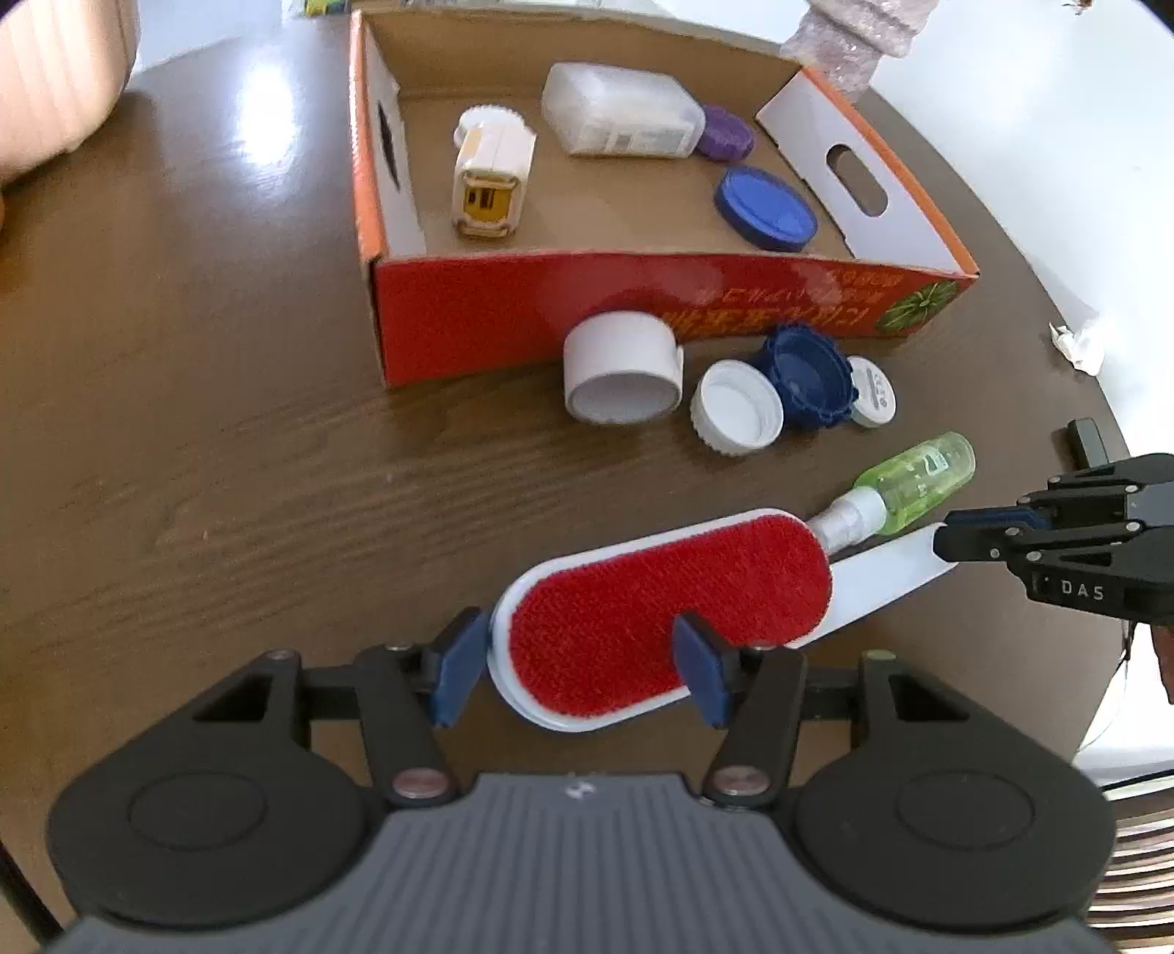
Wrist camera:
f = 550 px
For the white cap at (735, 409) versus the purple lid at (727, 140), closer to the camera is the white cap.
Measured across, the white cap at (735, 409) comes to 1.6 in.
